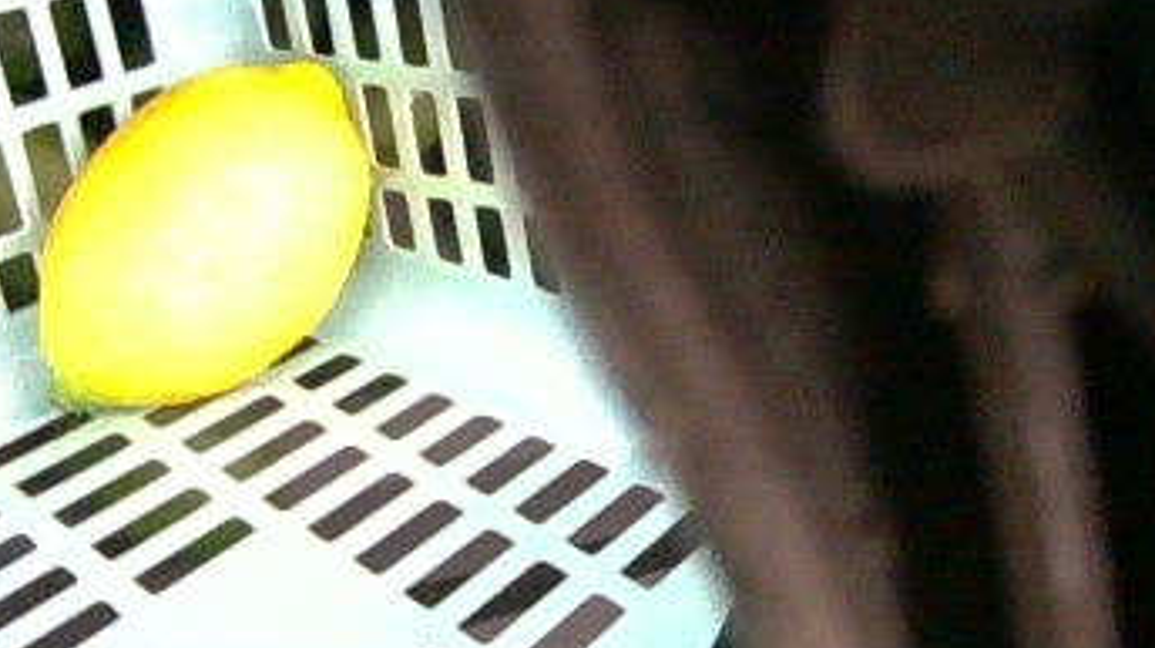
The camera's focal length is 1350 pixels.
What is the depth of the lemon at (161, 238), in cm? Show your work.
Real size ≈ 7.3 cm
Opposite edges: (42, 246), (371, 226)
Size in pixels = √((371 − 42)² + (246 − 226)²) = 330 px
Distance from the camera = focal length × real size / size in pixels = 1350 × 7.3 / 330 = 29.9 cm
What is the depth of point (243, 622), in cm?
26.2
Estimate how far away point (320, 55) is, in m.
0.331
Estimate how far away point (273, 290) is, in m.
0.317
